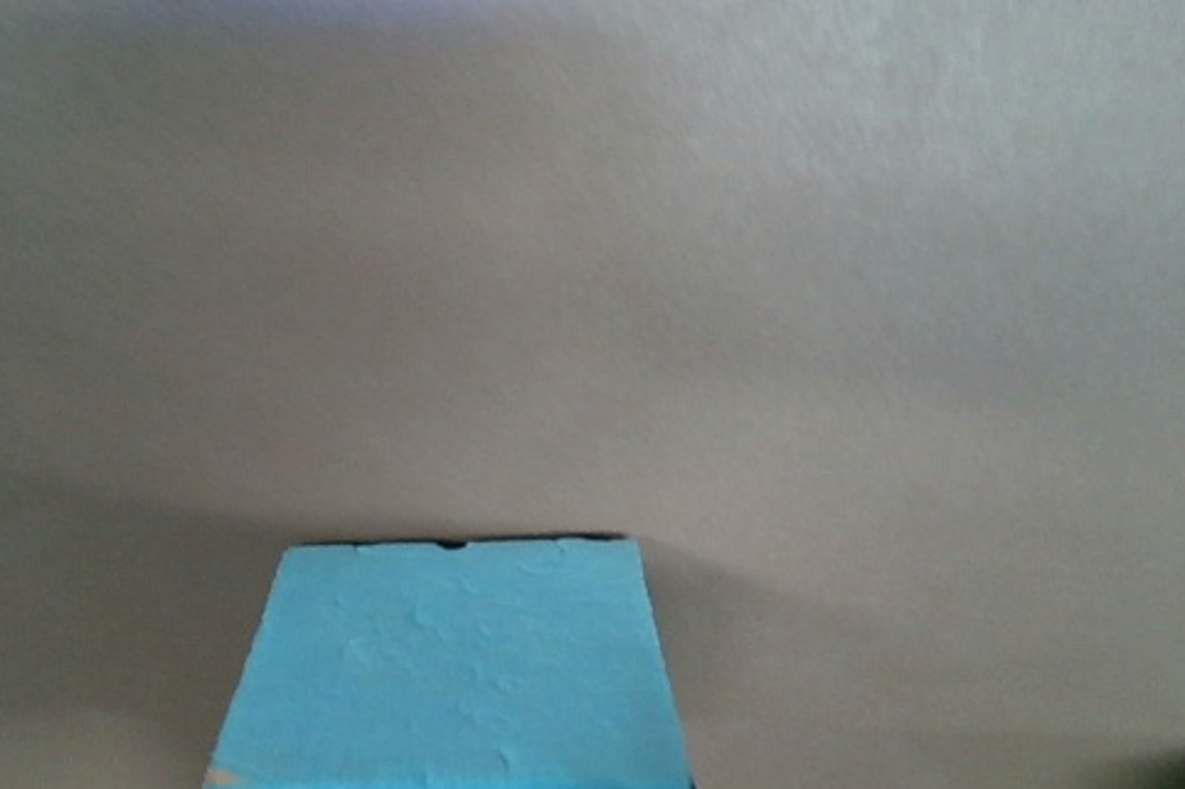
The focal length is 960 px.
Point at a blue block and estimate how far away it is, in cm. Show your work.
Position in the image: (449, 782)
Endpoints: (213, 772), (688, 772)
Apparent size = 688 - 213 = 475 px
Physical size ~ 6.0 cm
Distance from the camera = focal length * physical size / apparent size = 960 * 6.0 / 475 = 12.1 cm
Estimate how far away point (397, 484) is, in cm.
16.5
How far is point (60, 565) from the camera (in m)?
0.169
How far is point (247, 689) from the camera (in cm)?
13.4
